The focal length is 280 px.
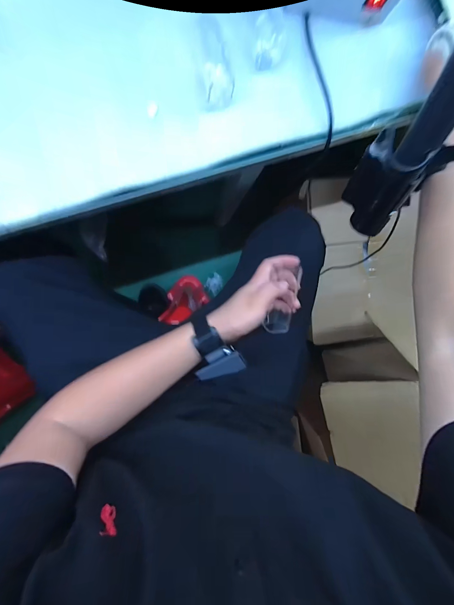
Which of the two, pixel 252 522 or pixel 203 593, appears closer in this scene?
pixel 203 593

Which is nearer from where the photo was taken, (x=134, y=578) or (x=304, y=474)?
(x=134, y=578)

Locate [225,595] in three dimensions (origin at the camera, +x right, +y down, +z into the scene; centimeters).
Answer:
(-0.1, 19.8, 18.6)

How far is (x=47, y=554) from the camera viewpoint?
0.183 meters

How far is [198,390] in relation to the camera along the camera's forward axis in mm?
437

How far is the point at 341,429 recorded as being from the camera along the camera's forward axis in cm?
52.3

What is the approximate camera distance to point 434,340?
12.40 inches

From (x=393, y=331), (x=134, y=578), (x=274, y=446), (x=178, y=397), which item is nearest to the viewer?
(x=134, y=578)

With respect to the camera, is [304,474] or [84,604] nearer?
[84,604]

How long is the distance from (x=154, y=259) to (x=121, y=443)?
3.563 feet

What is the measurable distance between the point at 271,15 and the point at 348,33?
0.411 ft

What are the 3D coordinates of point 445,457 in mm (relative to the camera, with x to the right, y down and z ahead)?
(197, 140, 248)

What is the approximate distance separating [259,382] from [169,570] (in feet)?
0.873

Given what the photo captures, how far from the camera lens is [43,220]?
36.2 cm

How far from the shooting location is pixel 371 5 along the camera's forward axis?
334 mm

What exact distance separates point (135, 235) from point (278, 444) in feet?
3.695

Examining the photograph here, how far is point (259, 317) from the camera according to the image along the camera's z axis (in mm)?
356

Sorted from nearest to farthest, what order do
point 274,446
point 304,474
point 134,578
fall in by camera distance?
point 134,578, point 304,474, point 274,446

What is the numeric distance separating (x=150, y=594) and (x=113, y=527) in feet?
0.185

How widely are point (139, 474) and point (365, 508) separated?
21.7cm

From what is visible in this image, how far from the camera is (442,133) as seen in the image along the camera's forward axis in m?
0.211

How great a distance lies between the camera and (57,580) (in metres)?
0.172

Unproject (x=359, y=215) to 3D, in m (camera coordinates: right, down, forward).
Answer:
(0.144, -0.094, 0.298)
